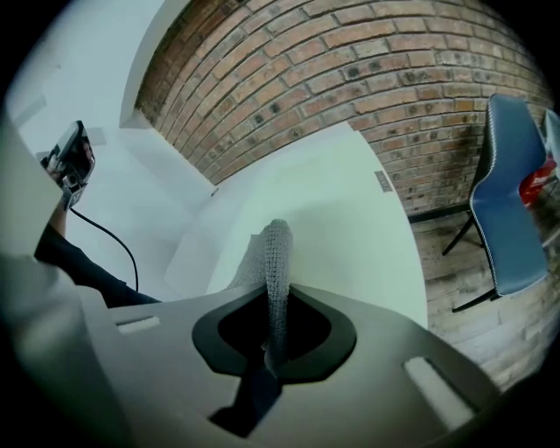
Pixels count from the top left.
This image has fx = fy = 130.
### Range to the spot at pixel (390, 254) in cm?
around 8.5 centimeters

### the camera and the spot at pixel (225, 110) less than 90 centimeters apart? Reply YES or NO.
YES

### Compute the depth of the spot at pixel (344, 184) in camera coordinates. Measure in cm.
around 15.0 centimeters

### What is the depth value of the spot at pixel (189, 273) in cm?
around 36.9 centimeters

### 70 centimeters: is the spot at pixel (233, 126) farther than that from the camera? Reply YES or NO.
NO

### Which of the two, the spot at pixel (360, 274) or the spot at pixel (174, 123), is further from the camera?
the spot at pixel (174, 123)

